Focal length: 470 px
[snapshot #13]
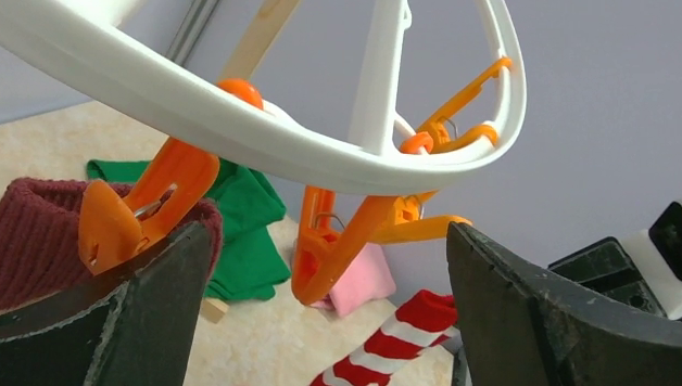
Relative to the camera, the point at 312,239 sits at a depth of one hundred seventy-seven millimetres.
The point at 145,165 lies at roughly six hundred fifty-five millimetres from the camera.
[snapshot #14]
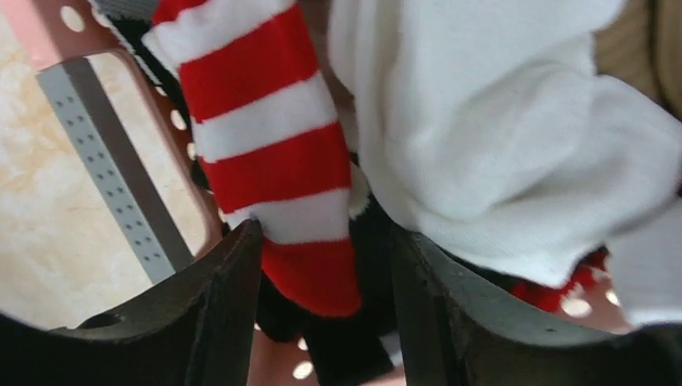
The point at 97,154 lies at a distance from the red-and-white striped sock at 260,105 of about fifty-nine millimetres.
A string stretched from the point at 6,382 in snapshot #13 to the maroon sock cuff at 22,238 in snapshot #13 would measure eighty-three millimetres.
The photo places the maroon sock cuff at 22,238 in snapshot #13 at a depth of one hundred twenty-four millimetres.
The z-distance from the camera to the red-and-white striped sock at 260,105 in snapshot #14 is one hundred twenty-five millimetres.
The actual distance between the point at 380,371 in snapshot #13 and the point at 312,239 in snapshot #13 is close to one hundred sixty-one millimetres.
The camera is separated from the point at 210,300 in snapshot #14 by eighty-five millimetres.
